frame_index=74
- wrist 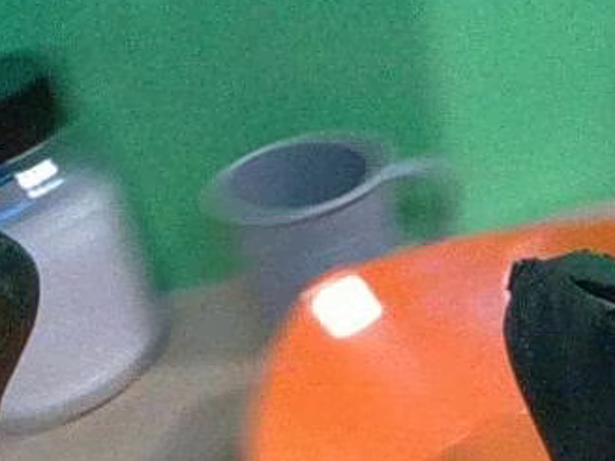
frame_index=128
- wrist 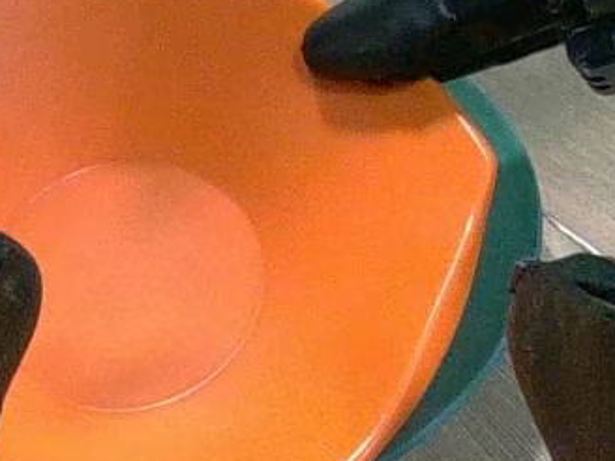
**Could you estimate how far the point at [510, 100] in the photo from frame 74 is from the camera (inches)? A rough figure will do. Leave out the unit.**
17

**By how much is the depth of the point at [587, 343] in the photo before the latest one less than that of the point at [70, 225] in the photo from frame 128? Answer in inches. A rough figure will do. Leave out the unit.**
7

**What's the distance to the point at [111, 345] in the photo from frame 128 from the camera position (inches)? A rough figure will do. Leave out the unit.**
9

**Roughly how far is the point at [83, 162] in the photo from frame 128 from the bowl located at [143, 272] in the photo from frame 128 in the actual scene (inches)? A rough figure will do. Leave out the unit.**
2

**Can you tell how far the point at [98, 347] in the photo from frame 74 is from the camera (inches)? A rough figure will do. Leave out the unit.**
15

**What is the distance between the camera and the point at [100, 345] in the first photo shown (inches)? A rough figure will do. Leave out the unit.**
15

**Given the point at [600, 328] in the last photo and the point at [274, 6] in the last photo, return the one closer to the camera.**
point at [600, 328] in the last photo

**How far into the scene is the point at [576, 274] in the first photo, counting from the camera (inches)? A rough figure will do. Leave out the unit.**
4

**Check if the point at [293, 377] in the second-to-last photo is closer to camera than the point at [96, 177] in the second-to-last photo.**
Yes.

